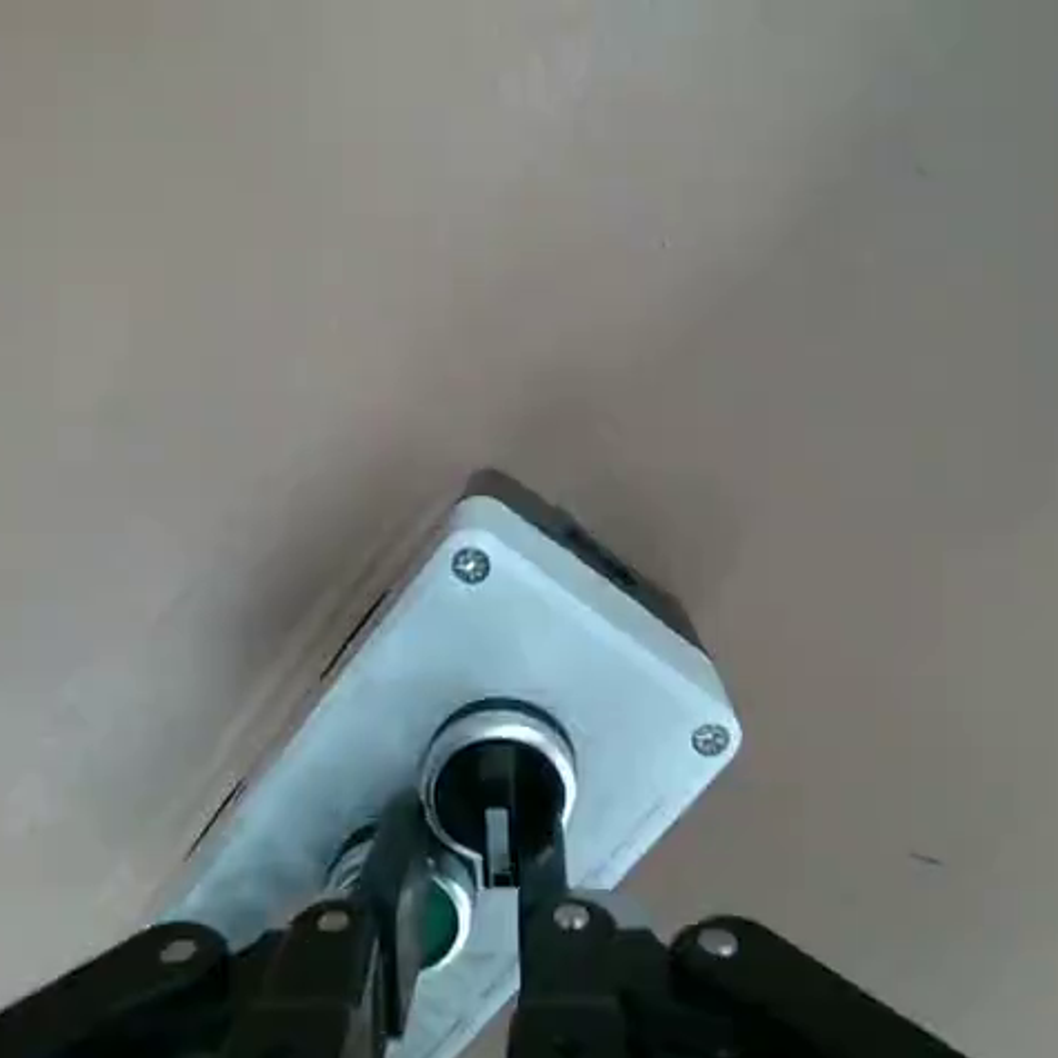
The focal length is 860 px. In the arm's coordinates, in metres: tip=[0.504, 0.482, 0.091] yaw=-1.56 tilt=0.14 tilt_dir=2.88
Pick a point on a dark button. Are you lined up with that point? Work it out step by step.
Dark button: at (498, 752)
Spot straight below the gripper: (475, 838)
Error right in the image: about 0.004 m
Error up in the image: about 0.014 m
Image right, in the arm's axes = (cos(yaw), sin(yaw)) = (cos(-1.56), sin(-1.56)) = (0.011, -1.000)
Image up, in the arm's axes = (-sin(yaw), cos(yaw)) = (1.000, 0.011)
Move = error right * image right + error up * image up = 0.004 * (0.011, -1.000) + 0.014 * (1.000, 0.011) = (0.014, -0.004) m
Goal = tip + move = (0.504, 0.482) + (0.014, -0.004) = (0.518, 0.478) m
Length of the move = sqrt(0.014^2 + (-0.004)^2) = 0.015 m
Lined up (within 0.02 m)? 0.015 < 0.02, so yes
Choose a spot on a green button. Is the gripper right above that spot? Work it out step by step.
Green button: at (441, 916)
Spot straight below the gripper: (475, 838)
Error right in the image: about -0.007 m
Error up in the image: about -0.017 m
Image right, in the arm's axes = (cos(yaw), sin(yaw)) = (cos(-1.56), sin(-1.56)) = (0.011, -1.000)
Image up, in the arm's axes = (-sin(yaw), cos(yaw)) = (1.000, 0.011)
Move = error right * image right + error up * image up = -0.007 * (0.011, -1.000) + (-0.017) * (1.000, 0.011) = (-0.017, 0.007) m
Goal = tip + move = (0.504, 0.482) + (-0.017, 0.007) = (0.487, 0.489) m
Length of the move = sqrt((-0.017)^2 + 0.007^2) = 0.018 m
Lined up (within 0.02 m)? 0.018 < 0.02, so yes
